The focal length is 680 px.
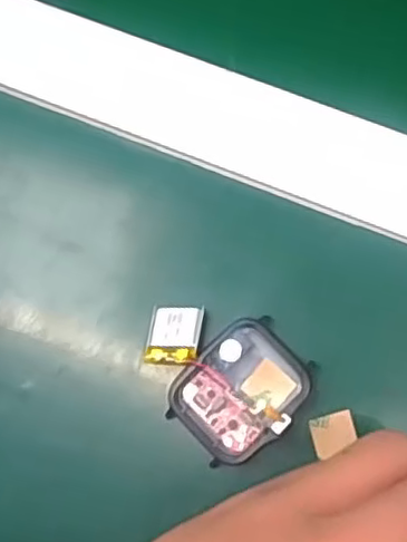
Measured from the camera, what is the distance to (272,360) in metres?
0.247

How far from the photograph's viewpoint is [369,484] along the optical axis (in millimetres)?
191

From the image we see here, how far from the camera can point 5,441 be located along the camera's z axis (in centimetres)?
25.0

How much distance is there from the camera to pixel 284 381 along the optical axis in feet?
0.804

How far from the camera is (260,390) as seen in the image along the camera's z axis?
0.246 m

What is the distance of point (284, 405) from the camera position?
24.2 cm

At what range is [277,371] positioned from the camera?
0.807 feet

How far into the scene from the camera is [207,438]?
0.242 meters

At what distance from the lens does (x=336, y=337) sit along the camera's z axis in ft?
2.458
